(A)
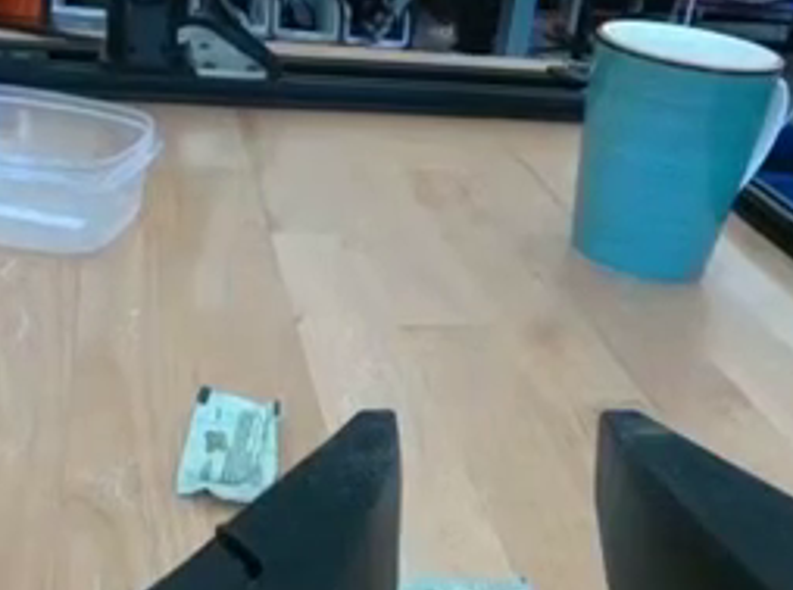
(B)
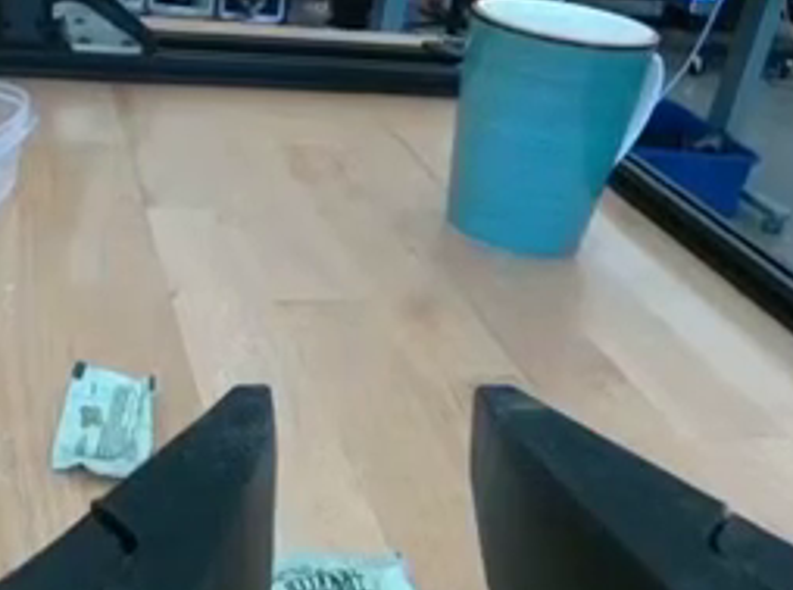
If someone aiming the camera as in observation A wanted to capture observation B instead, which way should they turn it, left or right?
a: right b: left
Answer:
a
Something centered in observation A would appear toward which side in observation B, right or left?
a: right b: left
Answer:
b
